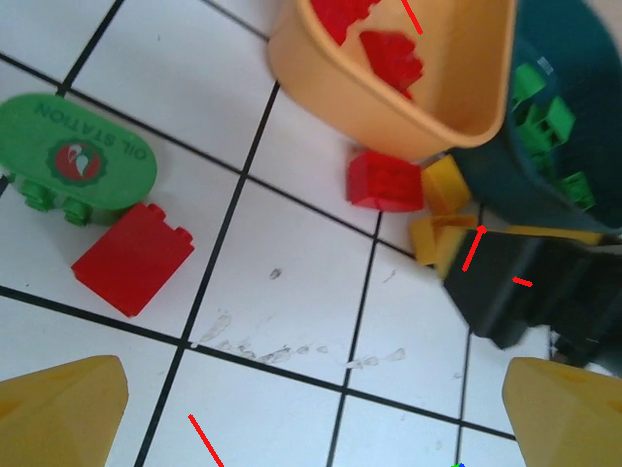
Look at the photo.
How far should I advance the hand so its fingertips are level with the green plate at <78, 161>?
8.6cm
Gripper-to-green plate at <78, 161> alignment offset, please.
9.7cm to the left; 3.0cm up
